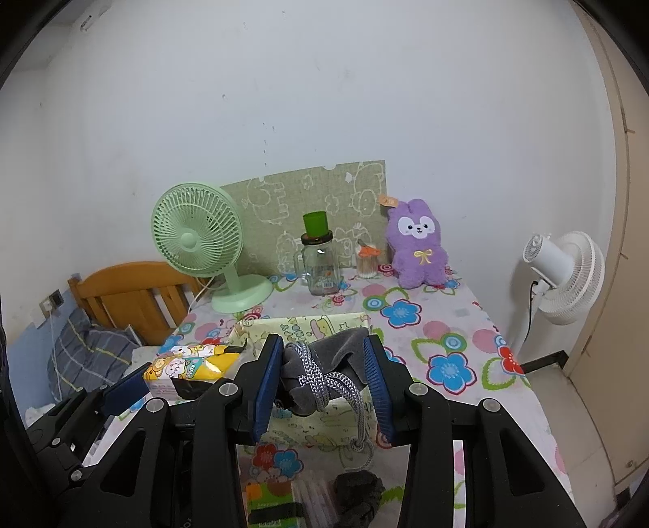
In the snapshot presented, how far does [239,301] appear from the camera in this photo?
590 millimetres

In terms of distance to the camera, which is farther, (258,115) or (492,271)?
(492,271)

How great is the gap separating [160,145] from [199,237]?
1.383 feet

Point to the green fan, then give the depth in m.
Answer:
[199, 244], 0.454 m

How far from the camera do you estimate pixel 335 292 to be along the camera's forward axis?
0.59m

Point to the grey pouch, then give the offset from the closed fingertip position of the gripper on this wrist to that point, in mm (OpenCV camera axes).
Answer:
[321,370], offset (-2, 8, -14)

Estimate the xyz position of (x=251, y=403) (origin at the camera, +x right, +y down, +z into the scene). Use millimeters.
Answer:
(-23, 41, 72)

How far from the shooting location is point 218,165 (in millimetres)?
596

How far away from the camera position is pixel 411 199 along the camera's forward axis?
60.9cm

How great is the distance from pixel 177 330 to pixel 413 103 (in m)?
0.82

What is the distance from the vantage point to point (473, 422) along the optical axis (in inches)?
2.45

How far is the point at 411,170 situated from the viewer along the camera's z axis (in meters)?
0.57

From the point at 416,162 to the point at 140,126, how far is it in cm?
83.8

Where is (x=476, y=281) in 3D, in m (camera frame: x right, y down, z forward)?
(0.496, 0.011, 0.700)

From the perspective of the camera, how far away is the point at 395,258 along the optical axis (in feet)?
1.88

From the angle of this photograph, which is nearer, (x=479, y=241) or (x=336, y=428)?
(x=336, y=428)

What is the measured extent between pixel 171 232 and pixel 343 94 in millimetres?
512

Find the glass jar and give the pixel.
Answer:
(321, 264)

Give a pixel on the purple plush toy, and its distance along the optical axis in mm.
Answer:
[418,248], 534 mm

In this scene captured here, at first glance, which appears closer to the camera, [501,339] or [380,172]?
[501,339]

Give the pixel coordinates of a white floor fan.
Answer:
[564,276]

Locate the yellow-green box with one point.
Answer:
(308, 325)

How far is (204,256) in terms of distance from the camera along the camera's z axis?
1.556 feet
